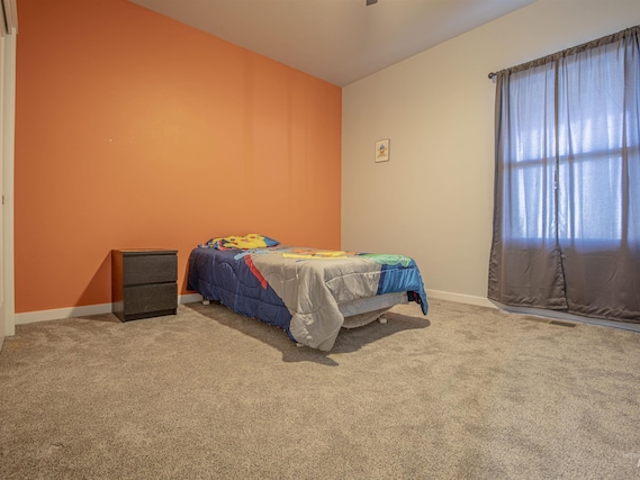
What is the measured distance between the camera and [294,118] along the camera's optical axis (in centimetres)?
436

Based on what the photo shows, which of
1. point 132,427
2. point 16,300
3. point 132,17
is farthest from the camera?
point 132,17

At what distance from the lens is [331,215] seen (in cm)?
486

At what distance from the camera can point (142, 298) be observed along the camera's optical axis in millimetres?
2750

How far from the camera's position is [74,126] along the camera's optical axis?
9.37 ft

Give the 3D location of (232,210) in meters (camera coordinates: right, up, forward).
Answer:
(-0.98, 0.33, 3.82)

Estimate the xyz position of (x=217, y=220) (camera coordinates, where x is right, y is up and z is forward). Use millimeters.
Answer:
(-1112, 207, 3708)

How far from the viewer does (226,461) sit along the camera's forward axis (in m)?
1.11

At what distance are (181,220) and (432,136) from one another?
2.88 m

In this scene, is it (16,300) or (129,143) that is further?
(129,143)

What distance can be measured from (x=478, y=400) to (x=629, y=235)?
2.03 m

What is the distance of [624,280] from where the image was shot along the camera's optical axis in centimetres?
258

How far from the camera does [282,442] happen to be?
1.21 meters

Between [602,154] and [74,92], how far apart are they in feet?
14.1

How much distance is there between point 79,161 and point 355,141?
3236 mm

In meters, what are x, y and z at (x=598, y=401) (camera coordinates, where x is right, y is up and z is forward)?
(1.24, -0.72, 1.53)

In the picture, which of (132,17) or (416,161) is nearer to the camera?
(132,17)

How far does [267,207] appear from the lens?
412 cm

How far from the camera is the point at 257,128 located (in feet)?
13.1

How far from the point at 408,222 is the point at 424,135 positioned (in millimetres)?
1014

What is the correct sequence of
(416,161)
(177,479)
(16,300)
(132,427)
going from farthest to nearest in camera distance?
(416,161) → (16,300) → (132,427) → (177,479)

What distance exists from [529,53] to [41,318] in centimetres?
476

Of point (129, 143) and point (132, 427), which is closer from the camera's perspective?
point (132, 427)
